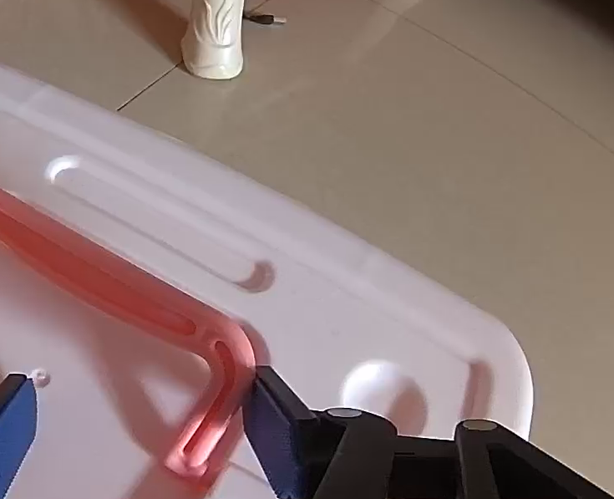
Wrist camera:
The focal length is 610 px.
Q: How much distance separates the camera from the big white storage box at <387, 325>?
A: Roughly 0.201 metres.
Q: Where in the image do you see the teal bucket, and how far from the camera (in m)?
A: Not in view.
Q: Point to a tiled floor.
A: <462, 158>
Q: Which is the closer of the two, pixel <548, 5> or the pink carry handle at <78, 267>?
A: The pink carry handle at <78, 267>.
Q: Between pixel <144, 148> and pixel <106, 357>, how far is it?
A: Roughly 0.079 metres.
